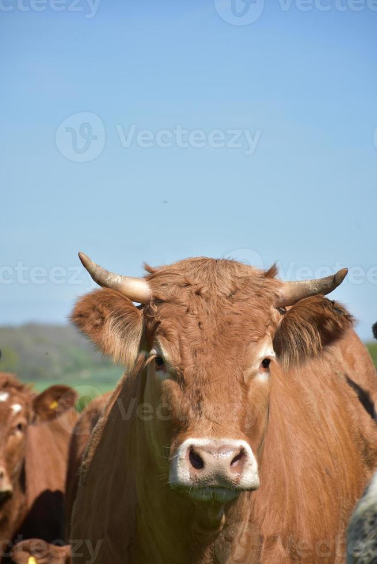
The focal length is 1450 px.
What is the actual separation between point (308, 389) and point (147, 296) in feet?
9.12

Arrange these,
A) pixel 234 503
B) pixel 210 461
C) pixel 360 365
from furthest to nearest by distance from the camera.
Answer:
pixel 360 365 → pixel 234 503 → pixel 210 461

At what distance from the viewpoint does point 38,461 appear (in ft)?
51.6

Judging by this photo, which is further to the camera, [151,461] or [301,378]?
[301,378]

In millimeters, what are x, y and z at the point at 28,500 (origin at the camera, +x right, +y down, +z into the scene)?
(-1637, 2244, 14875)

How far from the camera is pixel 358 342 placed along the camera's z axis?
13.4 meters

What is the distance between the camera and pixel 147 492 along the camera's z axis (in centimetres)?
824

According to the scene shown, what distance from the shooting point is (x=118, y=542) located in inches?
336

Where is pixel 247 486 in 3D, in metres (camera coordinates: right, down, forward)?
(0.27, 0.95, 6.75)

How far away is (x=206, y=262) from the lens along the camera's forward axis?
27.7ft

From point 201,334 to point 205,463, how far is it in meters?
1.03

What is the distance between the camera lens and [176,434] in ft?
23.8

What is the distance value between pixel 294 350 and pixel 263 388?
3.35ft

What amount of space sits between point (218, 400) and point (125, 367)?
1.78 meters

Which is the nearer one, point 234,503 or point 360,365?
point 234,503

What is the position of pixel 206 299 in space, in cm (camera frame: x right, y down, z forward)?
(10, 9, 779)

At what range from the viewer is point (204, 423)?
273 inches

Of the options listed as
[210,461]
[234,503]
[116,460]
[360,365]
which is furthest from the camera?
[360,365]

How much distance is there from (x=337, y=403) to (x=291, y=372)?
116 cm

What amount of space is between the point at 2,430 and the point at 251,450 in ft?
23.9

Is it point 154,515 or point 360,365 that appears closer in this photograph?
point 154,515

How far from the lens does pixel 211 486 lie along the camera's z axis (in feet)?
21.9

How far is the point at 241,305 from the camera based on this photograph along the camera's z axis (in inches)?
308
